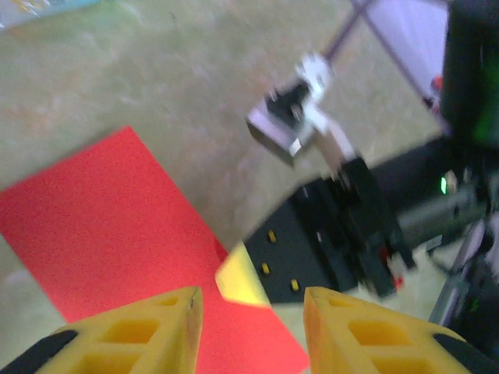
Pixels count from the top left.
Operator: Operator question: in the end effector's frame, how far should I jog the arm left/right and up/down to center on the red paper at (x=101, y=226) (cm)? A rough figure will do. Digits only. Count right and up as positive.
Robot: (-10, -5)
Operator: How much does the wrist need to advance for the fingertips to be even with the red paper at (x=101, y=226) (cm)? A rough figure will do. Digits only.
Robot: 9
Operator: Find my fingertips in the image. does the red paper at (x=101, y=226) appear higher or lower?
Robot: higher
